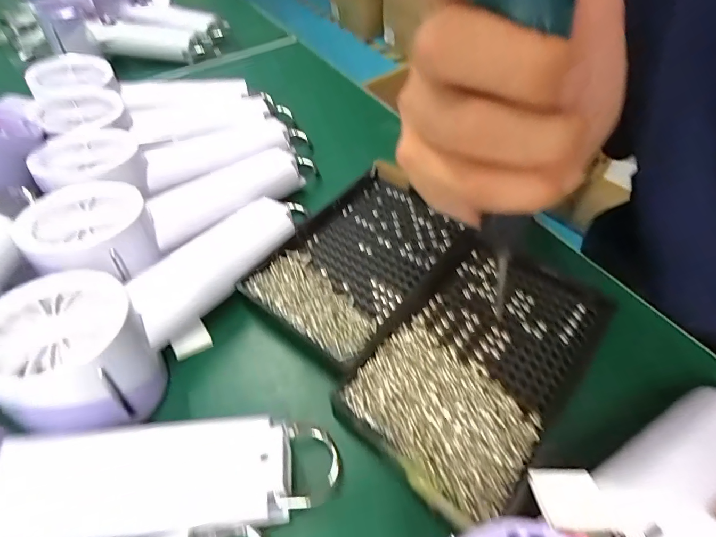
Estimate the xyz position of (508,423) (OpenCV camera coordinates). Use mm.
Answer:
(69, 71, 179)

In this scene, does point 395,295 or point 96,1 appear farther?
point 96,1

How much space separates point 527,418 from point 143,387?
185 millimetres

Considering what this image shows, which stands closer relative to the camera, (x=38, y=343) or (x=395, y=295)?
(x=38, y=343)

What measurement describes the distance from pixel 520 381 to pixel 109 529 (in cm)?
19.0

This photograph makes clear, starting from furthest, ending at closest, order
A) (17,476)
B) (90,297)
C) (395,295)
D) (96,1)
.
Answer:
(96,1) > (395,295) > (90,297) > (17,476)

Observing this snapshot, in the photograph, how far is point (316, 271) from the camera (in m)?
0.244

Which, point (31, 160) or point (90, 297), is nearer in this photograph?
point (90, 297)

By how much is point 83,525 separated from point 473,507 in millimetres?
154

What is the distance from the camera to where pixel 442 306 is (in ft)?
0.739

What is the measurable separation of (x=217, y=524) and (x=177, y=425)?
1.77 inches

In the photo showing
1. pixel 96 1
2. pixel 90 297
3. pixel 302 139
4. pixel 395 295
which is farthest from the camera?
pixel 96 1

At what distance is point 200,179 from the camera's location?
278mm

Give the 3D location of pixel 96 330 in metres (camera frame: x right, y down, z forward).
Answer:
(-0.117, 0.027, 0.174)

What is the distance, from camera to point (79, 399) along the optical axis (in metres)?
0.165

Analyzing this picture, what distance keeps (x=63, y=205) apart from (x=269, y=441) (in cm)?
18.0

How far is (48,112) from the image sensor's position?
0.939ft

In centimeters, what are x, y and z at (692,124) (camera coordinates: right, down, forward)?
(19.8, -8.5, 23.0)

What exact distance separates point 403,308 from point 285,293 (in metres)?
0.069

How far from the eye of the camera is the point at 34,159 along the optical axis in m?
0.240

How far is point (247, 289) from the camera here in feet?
0.759

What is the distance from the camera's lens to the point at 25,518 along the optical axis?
0.497 feet

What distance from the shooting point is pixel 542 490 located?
0.135 m
